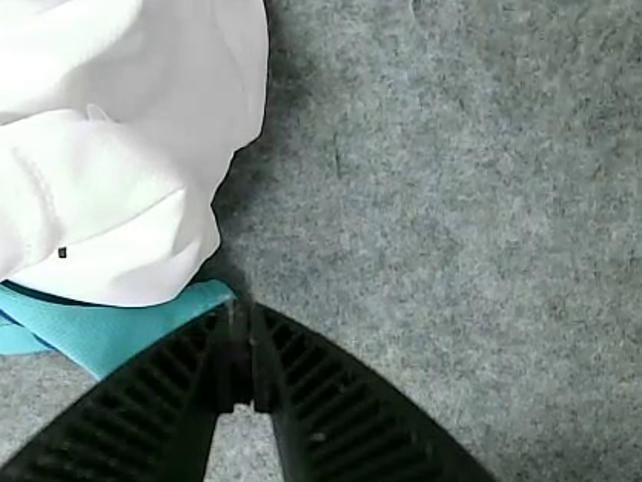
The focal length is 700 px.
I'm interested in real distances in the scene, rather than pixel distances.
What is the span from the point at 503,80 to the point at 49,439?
22.6 cm

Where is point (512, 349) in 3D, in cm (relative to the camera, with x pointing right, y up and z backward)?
(7.5, -4.2, -28.3)

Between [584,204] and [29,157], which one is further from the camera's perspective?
[584,204]

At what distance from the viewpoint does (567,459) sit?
28.6 cm

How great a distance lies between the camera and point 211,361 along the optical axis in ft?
0.391

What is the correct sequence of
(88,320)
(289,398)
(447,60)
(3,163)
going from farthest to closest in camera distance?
(447,60), (88,320), (3,163), (289,398)

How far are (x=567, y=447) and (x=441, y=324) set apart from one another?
0.067 meters

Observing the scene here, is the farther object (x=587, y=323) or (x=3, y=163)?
(x=587, y=323)

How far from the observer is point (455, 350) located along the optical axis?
285mm

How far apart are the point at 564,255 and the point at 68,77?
0.646ft

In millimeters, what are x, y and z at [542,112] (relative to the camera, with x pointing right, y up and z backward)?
(85, 49, -272)

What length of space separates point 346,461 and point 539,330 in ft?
0.671

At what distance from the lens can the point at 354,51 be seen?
0.276 meters

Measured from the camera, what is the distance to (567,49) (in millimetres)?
269

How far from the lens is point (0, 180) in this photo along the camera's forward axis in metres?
0.168

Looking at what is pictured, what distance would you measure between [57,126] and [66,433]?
0.096m

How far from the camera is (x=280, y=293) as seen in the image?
0.947 ft

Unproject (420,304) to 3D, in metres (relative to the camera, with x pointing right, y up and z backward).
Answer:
(0.039, -0.025, -0.284)

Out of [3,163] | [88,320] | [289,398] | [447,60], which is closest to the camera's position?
[289,398]

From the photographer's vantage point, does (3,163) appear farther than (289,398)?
Yes

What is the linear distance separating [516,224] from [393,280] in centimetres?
5.2

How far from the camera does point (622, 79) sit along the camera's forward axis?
269mm

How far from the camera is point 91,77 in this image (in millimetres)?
170
